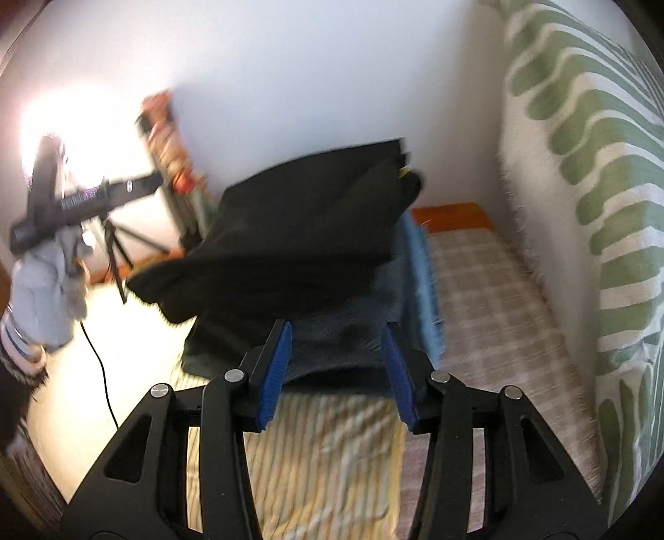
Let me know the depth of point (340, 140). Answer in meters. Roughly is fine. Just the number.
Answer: 0.37
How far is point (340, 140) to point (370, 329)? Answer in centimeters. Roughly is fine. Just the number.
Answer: 31
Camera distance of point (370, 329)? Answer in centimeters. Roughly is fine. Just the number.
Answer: 17
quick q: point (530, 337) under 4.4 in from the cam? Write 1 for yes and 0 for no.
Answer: 0
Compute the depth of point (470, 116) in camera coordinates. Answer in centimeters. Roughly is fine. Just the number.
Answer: 31
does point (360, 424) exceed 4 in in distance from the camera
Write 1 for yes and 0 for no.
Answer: 1
